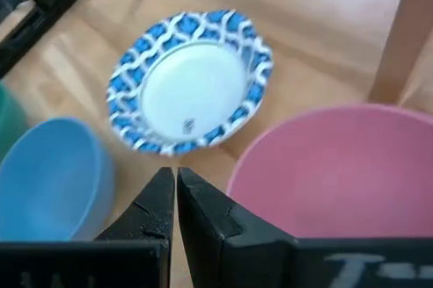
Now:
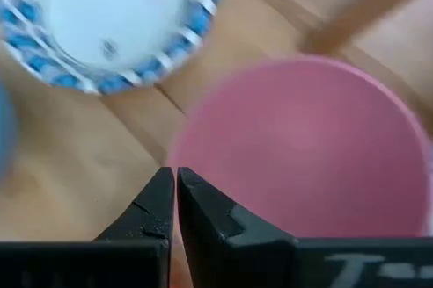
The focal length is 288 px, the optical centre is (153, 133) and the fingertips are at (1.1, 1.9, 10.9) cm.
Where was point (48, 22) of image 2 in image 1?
[144, 109]
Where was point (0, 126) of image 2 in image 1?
[99, 179]
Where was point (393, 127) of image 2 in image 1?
out of view
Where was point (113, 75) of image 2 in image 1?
[184, 140]
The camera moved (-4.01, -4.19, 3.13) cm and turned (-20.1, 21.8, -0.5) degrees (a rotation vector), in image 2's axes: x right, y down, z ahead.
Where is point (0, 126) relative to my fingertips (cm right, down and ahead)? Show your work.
Match in image 1: (99, 179)
Lens distortion: small
With the camera's turn undone = (99, 179) rotated by (20.1, -21.8, 0.5) degrees = (-32, 74)
Parallax in y = 74 - 126 = -52 px
Pixels from centre = 74 - 133 = -59 px
Depth = (focal length * move down - pixels from centre * move ahead) / parallax = (288 * (-4.19) - (-59) * 3.13) / (-52) = (-1206.72 - (-184.67)) / (-52) = -1022.05 / (-52) = 19.7 cm
Right of the camera = (x - centre x) * depth / focal length = (0 - 153) * 19.7 / 288 = -10.5 cm
Down from the camera = (y - centre y) * depth / focal length = (126 - 133) * 19.7 / 288 = -0.5 cm
Offset = (right, down, depth) - fingertips = (-10.5, -0.5, 19.7) - (1.1, 1.9, 10.9) = (-11.6, -2.4, 8.8) cm
Between the fingers? no
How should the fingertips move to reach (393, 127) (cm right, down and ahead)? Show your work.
Match in image 1: out of view, so can't triangulate
Estimated depth ~ 16.5 cm
Right of the camera ~ 14.0 cm
Down from the camera ~ -0.4 cm
Offset = (right, down, depth) - fingertips = (14.0, -0.4, 16.5) - (1.1, 1.9, 10.9) = (12.9, -2.3, 5.6) cm
Between the fingers? no
